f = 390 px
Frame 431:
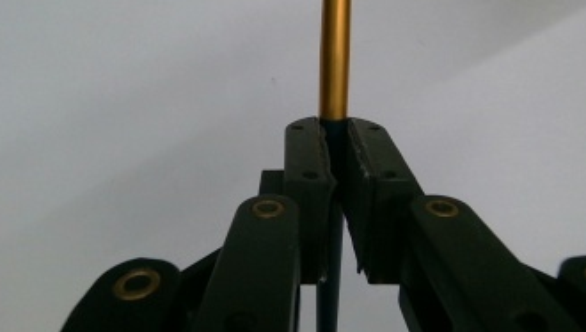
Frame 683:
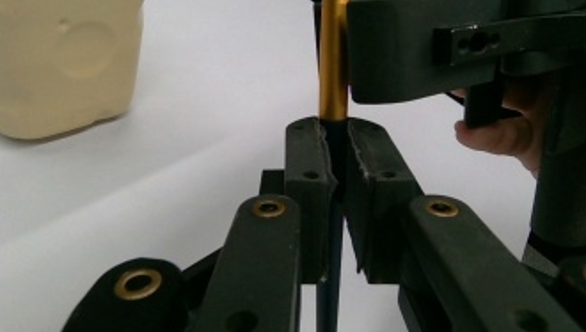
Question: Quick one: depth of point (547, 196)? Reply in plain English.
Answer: About 18.5 centimeters.

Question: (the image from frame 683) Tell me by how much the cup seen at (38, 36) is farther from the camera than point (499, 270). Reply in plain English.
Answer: About 12.1 centimeters.

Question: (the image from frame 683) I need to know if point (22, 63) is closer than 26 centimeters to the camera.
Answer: yes

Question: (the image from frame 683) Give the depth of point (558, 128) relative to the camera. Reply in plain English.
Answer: Approximately 13.7 centimeters.

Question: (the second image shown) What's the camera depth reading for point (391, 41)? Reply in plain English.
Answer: About 9.0 centimeters.

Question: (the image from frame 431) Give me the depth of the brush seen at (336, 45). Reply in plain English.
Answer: 8.9 centimeters.

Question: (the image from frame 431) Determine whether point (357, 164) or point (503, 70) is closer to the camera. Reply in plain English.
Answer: Point (357, 164) is in front.

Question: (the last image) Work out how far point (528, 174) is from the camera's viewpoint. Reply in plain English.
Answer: Point (528, 174) sits about 40.4 centimeters away.

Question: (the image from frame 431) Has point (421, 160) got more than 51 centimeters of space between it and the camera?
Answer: no

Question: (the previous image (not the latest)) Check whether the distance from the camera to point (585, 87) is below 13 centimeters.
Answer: no

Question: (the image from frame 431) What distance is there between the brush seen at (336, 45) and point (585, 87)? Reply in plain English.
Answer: Looks like 20.9 centimeters.

